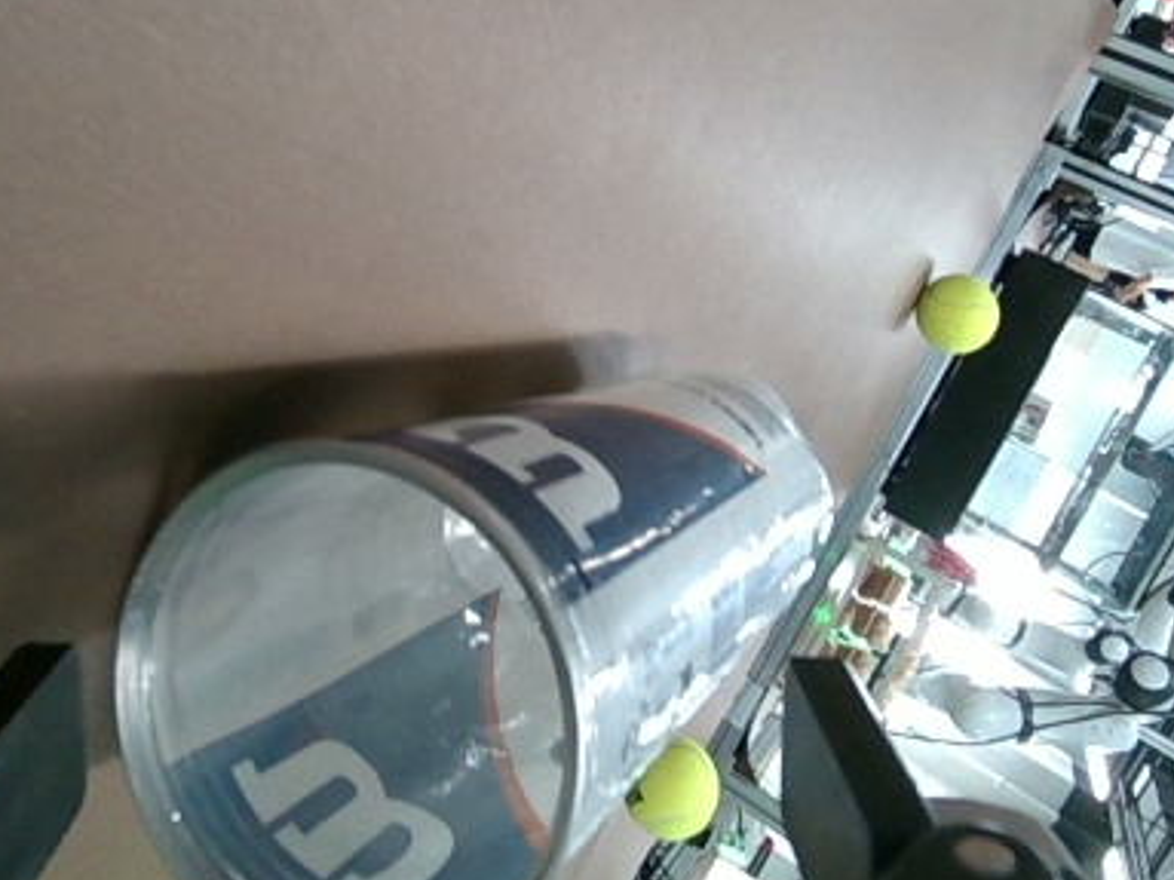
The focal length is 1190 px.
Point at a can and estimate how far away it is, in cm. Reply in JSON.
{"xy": [415, 648], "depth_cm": 20.7}
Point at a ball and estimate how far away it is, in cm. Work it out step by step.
Location: (672, 801)
Opposite edges: (650, 829), (709, 759)
Apparent span = √((709 − 650)² + (829 − 759)²) = 92 px
Physical span ≈ 6.1 cm
Depth = focal length × physical span / apparent span = 1190 × 6.1 / 92 = 78.9 cm
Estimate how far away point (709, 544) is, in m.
0.20
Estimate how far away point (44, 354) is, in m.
0.14
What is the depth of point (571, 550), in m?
0.16
